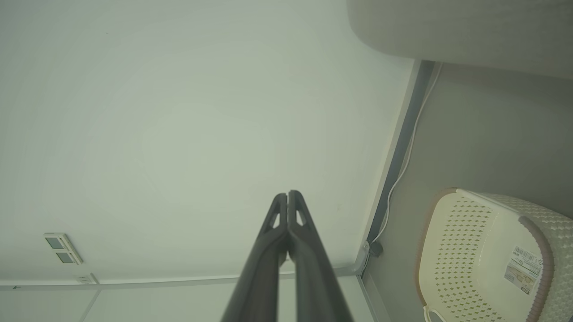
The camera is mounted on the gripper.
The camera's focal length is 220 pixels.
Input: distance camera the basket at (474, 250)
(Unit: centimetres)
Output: 49.9 centimetres
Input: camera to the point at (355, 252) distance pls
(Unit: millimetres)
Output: 1046 millimetres
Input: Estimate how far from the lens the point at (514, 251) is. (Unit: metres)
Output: 0.427 metres
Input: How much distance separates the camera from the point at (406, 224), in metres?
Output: 0.803 metres
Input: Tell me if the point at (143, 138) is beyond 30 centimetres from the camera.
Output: Yes
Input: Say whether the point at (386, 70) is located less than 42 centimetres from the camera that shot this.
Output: No
